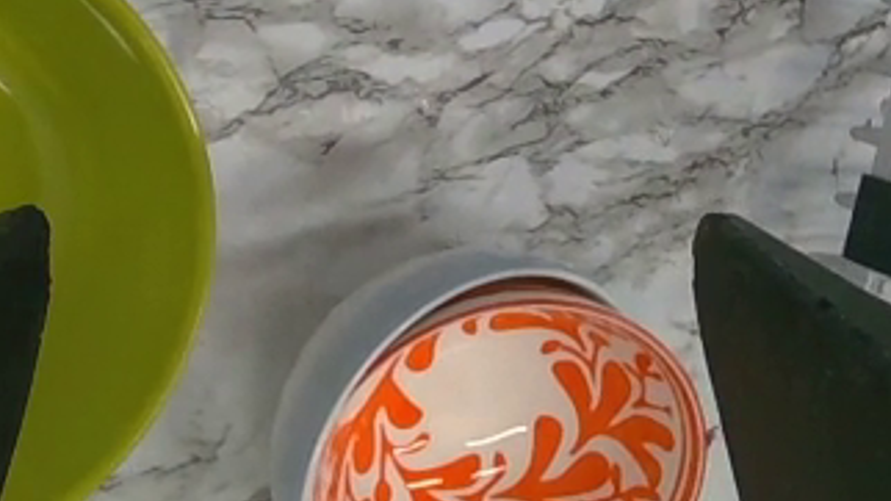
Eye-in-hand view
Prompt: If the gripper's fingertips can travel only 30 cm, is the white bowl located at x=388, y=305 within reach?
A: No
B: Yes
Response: B

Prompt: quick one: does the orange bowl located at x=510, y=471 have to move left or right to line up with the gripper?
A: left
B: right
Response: A

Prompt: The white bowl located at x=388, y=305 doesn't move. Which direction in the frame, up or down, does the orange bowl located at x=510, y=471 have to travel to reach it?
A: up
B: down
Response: A

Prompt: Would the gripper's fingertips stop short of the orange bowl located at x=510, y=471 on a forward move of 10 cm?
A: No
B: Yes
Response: A

